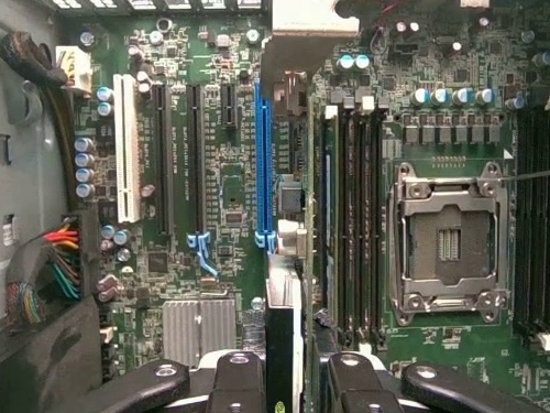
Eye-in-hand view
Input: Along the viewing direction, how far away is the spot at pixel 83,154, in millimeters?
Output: About 252mm from the camera.
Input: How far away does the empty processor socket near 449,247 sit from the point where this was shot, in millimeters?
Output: Looks like 274mm.
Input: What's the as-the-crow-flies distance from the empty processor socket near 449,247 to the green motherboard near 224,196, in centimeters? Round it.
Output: Estimated: 14cm.
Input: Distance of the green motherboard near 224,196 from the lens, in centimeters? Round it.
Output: I'd say 27cm.
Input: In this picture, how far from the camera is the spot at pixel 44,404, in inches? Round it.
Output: Roughly 7in from the viewpoint.
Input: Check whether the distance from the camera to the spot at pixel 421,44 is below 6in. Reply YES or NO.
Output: NO.
